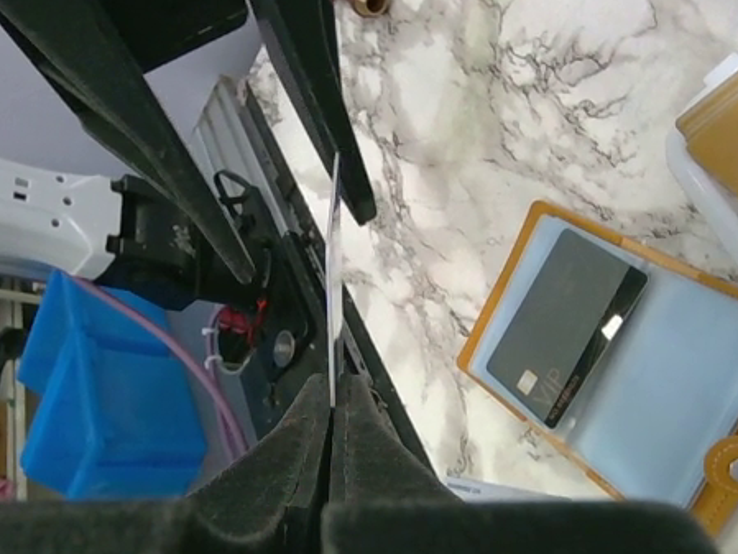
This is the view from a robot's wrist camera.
Determine whether the spot at (283, 135) is positioned at a distance of less than 42 in from the camera. Yep.
Determine whether the spot at (702, 475) is positioned at a distance of less than 6 in from the camera. Nope.
Determine whether the spot at (470, 413) is positioned at a distance of less than 8 in from the camera. Nope.
Determine whether the spot at (387, 193) is positioned at a distance of less than 7.9 in from the camera. Nope.
Determine whether the spot at (216, 227) is positioned at a distance of less than 4 in from the camera. Nope.
Determine whether the spot at (457, 406) is positioned at a distance of less than 30 in from the camera. Yep.
